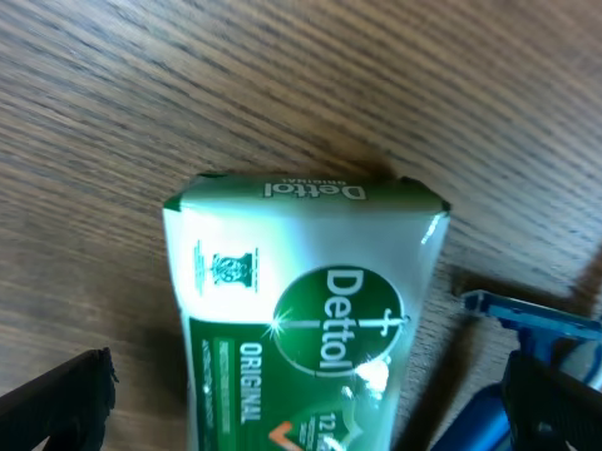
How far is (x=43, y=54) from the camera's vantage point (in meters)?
0.088

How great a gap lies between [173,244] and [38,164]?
4.4cm

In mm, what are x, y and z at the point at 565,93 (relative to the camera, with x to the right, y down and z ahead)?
(66, -33, 99)

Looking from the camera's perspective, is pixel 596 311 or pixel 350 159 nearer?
pixel 350 159

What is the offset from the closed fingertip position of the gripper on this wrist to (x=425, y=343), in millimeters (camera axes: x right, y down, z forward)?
(38, 4, 32)

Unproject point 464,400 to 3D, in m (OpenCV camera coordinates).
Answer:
(0.057, 0.061, 0.139)

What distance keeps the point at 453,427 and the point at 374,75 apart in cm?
10.8

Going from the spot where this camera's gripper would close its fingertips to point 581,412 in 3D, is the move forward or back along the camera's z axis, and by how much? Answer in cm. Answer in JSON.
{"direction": "back", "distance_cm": 2.8}

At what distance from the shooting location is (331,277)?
8.2cm

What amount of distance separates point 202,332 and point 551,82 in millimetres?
101

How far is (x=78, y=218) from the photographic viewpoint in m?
0.104

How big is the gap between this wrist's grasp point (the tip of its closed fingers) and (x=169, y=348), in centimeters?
4.8

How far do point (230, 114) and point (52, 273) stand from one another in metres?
0.064

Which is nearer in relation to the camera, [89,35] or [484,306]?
[89,35]

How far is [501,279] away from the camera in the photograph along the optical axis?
0.393 feet

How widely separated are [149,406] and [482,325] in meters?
0.108

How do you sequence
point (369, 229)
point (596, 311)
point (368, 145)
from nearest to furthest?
1. point (369, 229)
2. point (368, 145)
3. point (596, 311)

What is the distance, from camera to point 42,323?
11.5 centimetres

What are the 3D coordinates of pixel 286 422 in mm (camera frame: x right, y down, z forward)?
(-3, 47, 96)

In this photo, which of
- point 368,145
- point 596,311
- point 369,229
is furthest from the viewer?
point 596,311

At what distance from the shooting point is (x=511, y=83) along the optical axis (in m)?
0.097

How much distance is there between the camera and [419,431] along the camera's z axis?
0.144 m

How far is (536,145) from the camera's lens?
0.342ft

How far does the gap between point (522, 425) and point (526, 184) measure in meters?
0.060

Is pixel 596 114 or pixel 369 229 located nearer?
pixel 369 229

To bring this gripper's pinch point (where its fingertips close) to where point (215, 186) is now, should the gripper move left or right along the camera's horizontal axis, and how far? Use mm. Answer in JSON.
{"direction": "left", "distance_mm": 19}

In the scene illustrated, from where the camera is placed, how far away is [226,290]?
83 millimetres
